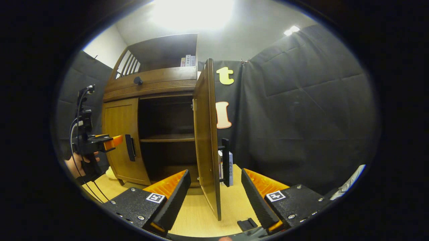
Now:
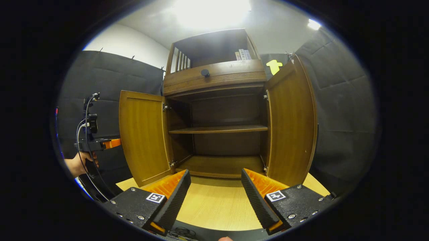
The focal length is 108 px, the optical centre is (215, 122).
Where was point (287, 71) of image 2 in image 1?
[201, 79]
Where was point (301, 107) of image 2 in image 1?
[205, 120]
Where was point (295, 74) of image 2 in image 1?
[205, 83]
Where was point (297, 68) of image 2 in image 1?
[205, 77]
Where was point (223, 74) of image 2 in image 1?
[157, 81]
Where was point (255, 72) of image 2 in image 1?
[187, 79]
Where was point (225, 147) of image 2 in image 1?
[163, 155]
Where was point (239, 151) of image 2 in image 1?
[178, 159]
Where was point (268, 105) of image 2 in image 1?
[193, 114]
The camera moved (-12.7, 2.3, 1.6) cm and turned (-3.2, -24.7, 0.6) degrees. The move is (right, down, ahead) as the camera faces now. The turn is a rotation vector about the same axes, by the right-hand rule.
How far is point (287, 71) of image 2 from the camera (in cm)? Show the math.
Match in image 1: (201, 79)
Lens distortion: too large to triangulate
Depth by eye: about 21.4 cm
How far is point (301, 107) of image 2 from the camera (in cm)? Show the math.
Match in image 1: (205, 120)
Lens distortion: too large to triangulate
Depth by eye: about 19.4 cm
